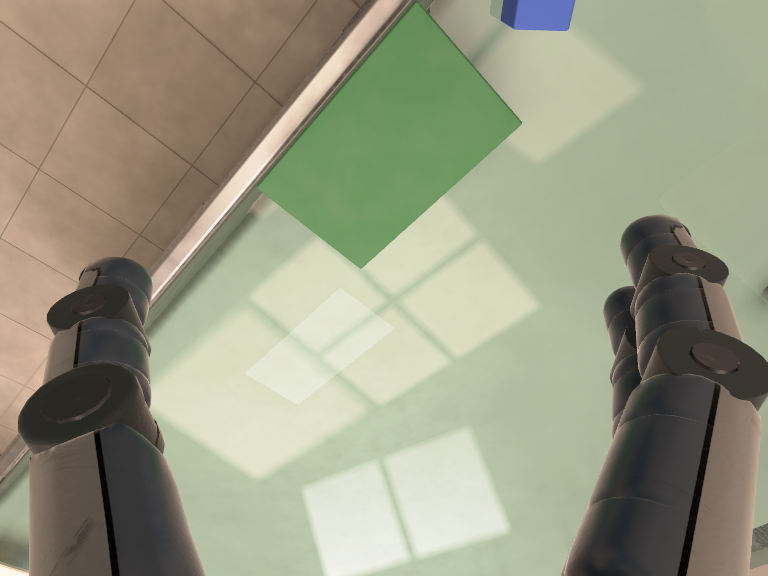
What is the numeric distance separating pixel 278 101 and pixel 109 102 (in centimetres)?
43.0

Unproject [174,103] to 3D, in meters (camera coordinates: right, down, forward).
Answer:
(-0.535, -0.471, 1.221)

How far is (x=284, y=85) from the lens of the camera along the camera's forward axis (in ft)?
3.929

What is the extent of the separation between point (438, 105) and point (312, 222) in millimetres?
168

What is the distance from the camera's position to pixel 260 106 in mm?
1227

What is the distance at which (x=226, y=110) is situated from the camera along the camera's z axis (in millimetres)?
1232

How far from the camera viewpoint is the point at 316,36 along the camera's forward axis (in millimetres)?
1134

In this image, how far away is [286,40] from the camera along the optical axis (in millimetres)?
1139

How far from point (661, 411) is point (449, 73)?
402mm

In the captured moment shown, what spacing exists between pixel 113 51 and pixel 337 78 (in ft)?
3.290

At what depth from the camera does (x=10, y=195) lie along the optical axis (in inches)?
53.74

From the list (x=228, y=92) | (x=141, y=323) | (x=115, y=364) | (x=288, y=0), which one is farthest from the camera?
(x=228, y=92)

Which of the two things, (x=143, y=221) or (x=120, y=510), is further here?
(x=143, y=221)

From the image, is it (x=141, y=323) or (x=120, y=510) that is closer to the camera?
(x=120, y=510)

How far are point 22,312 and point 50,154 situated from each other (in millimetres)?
628

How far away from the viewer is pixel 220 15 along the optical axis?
43.63 inches

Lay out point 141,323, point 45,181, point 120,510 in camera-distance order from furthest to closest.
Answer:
point 45,181, point 141,323, point 120,510

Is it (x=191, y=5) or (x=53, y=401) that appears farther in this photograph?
(x=191, y=5)

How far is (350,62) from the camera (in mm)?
437

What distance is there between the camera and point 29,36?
1.131m

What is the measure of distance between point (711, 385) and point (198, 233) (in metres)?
0.543

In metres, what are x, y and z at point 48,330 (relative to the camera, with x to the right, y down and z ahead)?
(-1.161, 0.147, 1.657)

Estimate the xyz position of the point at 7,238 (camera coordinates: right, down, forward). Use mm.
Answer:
(-1137, -150, 1446)
